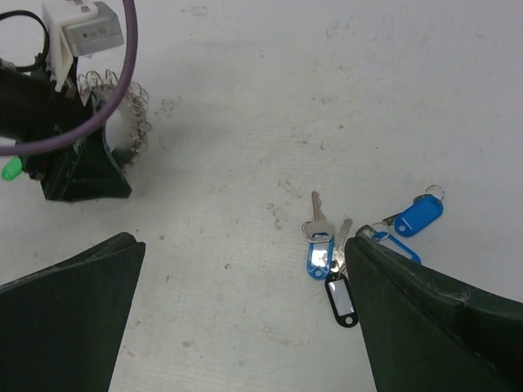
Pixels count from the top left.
The small silver key located at (317, 229) - right of the hand or not?
(A) Yes (B) No

A

The small silver key located at (317, 229): how far in front of the fingers, along the direction the hand points?
(A) 11.1cm (B) 23.8cm

A

